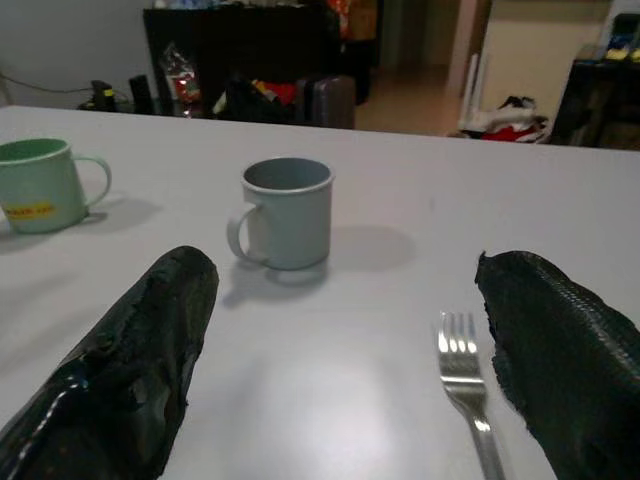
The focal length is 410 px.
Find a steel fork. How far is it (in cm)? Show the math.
Pixel: (465, 384)
Opposite edges: (450, 400), (486, 393)
Apparent span = sqrt((486 - 450)^2 + (400 - 393)^2) = 37 px
Actual span ≈ 2.3 cm
Depth = focal length * actual span / apparent span = 410 * 2.3 / 37 = 25.5 cm
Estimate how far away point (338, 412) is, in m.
0.239
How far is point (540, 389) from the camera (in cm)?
7.6
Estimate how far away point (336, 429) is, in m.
0.230
